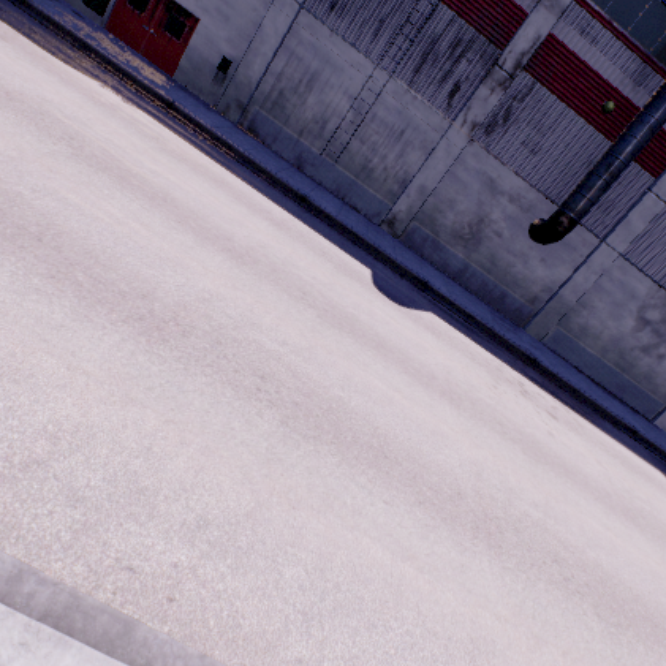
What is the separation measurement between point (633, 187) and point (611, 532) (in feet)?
52.3

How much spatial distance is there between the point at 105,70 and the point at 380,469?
594 inches

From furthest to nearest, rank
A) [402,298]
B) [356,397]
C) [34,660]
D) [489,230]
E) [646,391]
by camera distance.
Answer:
[646,391]
[489,230]
[402,298]
[356,397]
[34,660]

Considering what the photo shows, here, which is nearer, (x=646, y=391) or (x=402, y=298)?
(x=402, y=298)

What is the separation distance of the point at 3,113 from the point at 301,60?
13728mm

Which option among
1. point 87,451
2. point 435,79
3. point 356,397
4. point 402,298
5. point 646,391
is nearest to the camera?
point 87,451

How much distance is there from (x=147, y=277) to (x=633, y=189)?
20388 millimetres

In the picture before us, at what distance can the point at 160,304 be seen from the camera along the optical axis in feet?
21.3

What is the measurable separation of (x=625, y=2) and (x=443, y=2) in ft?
21.5

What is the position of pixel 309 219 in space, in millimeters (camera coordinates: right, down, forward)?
(-711, -3526, 15731)

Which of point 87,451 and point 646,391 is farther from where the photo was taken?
point 646,391

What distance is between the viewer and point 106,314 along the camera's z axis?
5.68 metres

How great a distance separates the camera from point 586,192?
18574 mm

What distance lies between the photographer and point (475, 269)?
860 inches

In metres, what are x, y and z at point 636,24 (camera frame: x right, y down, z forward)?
(11.17, -11.32, 18.19)

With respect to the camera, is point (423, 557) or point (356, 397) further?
point (356, 397)

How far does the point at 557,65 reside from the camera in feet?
61.7

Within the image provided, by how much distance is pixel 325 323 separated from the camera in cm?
936

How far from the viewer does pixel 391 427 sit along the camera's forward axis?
753cm

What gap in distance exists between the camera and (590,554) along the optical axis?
8.08 meters

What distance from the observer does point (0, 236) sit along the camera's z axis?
18.7 feet

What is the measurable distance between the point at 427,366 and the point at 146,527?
7.95m

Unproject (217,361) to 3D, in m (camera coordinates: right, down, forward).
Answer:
(-1.39, 0.35, 6.21)
